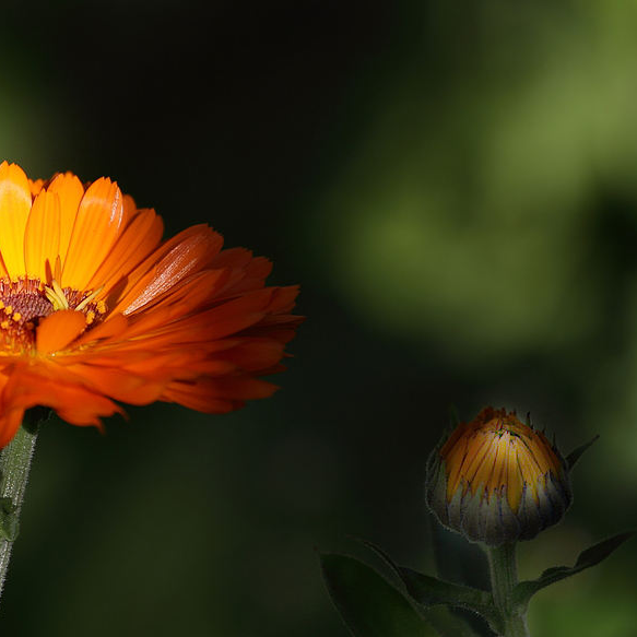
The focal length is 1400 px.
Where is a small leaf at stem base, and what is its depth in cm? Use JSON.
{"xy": [568, 570], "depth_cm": 13.8}
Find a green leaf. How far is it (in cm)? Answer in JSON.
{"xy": [441, 591], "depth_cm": 14.4}
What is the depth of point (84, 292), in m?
0.17
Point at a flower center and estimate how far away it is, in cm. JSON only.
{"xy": [28, 308], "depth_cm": 17.0}
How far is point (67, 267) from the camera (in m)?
0.17
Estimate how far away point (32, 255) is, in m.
0.17
